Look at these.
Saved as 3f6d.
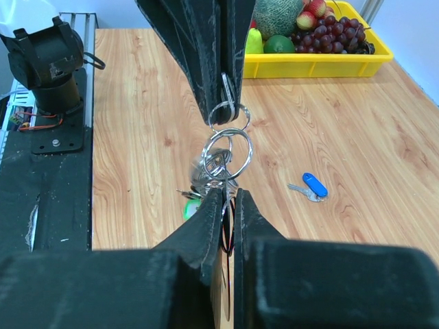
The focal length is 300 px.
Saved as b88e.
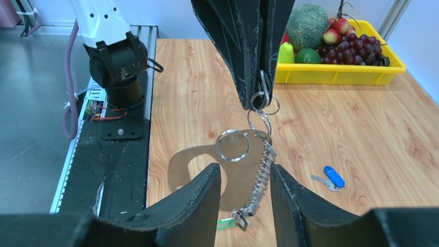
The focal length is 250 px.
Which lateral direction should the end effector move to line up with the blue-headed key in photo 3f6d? right
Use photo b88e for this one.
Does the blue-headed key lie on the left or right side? right
